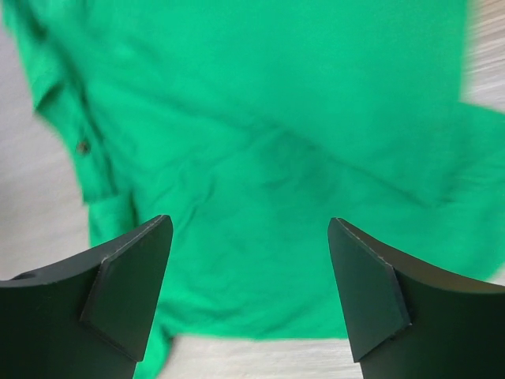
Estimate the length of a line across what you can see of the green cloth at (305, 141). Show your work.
Physical size ~ 40.1 cm
Edges: (82, 188), (472, 106)
Apparent size = sqrt((472 - 82)**2 + (188 - 106)**2) = 399 px
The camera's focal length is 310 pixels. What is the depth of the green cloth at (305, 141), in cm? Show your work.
Depth = focal length * physical size / apparent size = 310 * 40.1 / 399 = 31.2 cm
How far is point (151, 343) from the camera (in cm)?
33.6
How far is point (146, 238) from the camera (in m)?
0.117
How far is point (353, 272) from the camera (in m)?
0.114
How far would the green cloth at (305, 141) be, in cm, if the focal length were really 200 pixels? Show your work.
Depth = focal length * physical size / apparent size = 200 * 40.1 / 399 = 20.1 cm
